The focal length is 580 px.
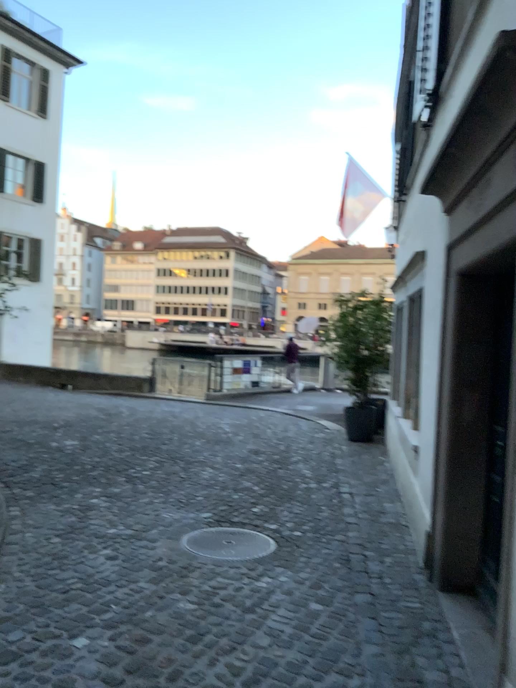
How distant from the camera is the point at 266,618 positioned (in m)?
3.09

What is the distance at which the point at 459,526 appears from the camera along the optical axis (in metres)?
3.50

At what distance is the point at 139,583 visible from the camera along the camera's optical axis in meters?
3.41

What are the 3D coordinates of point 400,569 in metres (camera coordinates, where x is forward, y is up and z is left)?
(3.91, -1.58, -0.97)

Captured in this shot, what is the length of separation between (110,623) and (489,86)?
3.00 meters

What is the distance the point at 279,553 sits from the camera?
4.07 metres

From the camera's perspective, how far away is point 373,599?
11.2ft

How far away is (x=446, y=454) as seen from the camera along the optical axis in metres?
3.57

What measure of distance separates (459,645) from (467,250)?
2041mm

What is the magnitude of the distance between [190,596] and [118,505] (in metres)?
1.72

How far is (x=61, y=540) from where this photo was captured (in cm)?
399

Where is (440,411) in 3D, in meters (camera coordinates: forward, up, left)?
(3.69, -0.48, -1.18)

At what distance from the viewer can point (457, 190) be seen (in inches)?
129

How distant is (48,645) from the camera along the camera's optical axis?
266cm

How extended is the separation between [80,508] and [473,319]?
3.32 meters

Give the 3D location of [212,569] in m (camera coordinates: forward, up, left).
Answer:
(3.70, -1.49, 0.29)
